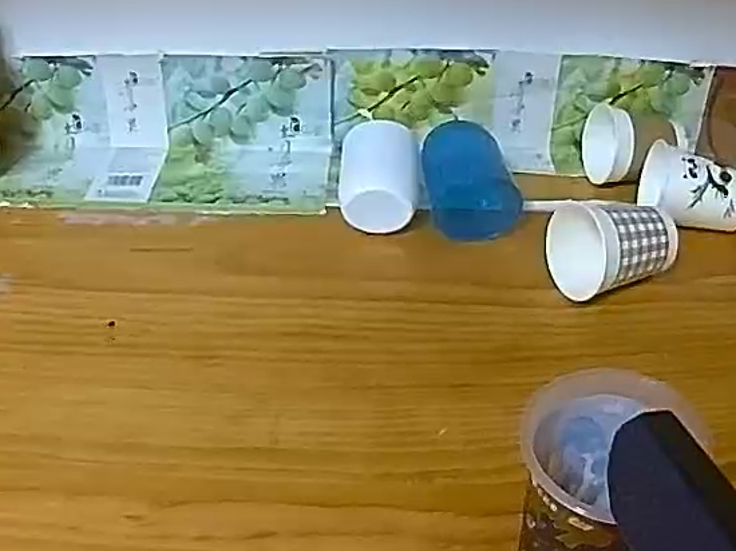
Q: In the real world, how wide is the white plastic cup @ x=376, y=186, in cm? A rough figure will do.
A: 7 centimetres
Q: How far does the camera sit from the white plastic cup @ x=376, y=186, in cm? A rough figure will do.
A: 63 centimetres
